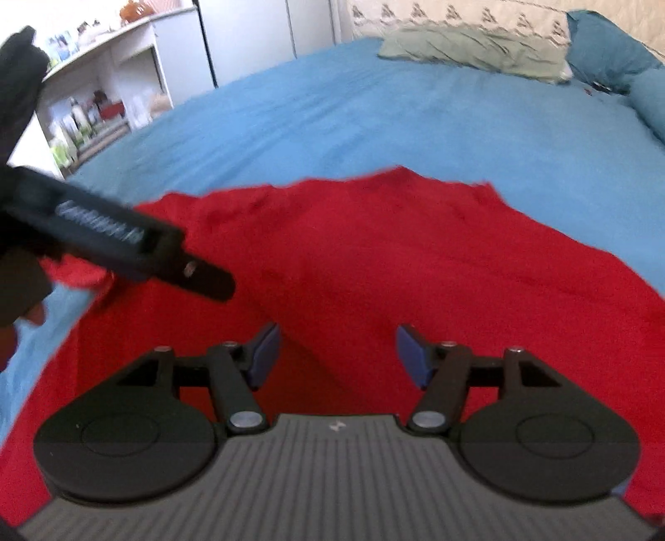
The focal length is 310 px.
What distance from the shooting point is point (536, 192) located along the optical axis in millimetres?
270

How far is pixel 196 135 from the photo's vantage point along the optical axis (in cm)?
48.7

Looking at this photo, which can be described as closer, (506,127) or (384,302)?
(384,302)

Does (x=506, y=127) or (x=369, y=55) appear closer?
(x=506, y=127)

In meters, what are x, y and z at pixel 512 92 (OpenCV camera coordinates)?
(0.422, -0.417, 0.585)

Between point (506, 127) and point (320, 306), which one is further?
point (506, 127)

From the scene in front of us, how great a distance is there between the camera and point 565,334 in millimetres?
149

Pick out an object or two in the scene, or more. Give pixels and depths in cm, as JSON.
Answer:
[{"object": "pale green pillow", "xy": [470, 52], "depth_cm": 72.9}, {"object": "red garment", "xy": [416, 271], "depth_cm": 20.4}]

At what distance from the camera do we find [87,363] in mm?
165

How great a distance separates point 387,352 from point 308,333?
4.8cm

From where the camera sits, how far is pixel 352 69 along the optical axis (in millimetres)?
772

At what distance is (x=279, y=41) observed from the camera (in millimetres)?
996

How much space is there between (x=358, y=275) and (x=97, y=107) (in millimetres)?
1307

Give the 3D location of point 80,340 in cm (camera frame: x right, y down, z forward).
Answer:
(-20.7, 6.1, 17.7)

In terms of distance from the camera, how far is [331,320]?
0.184 metres

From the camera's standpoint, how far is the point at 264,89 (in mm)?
675

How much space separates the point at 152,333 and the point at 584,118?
2.674 ft

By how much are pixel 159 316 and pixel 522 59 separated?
104.9 cm
